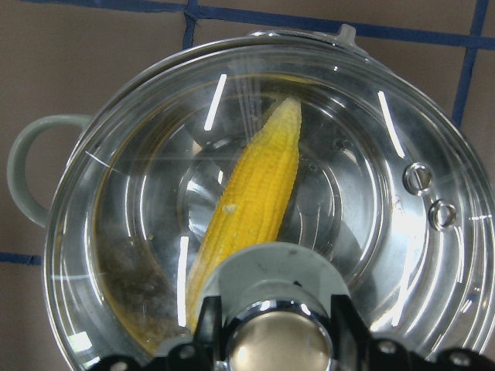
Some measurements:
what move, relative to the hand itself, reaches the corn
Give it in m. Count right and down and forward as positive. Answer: [-0.012, -0.028, +0.085]
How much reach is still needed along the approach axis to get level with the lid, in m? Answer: 0.095
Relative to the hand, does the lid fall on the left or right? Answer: right
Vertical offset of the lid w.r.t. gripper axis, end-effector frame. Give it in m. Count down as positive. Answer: -0.038
